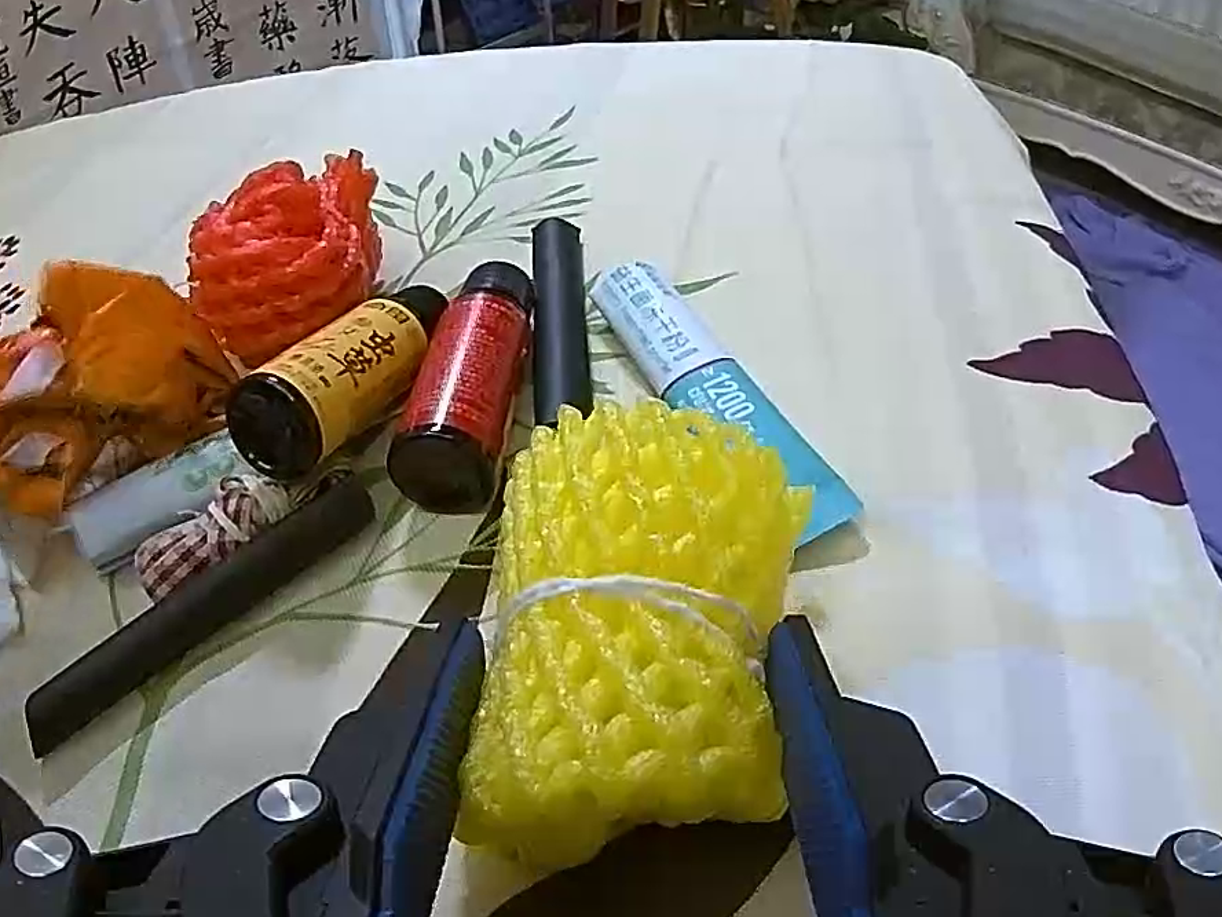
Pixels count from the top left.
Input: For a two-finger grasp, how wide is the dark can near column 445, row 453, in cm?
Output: 2.2 cm
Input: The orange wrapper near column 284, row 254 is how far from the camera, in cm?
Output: 18.7 cm
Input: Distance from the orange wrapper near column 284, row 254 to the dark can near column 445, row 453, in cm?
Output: 6.7 cm
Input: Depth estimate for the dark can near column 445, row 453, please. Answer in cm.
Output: 16.8 cm
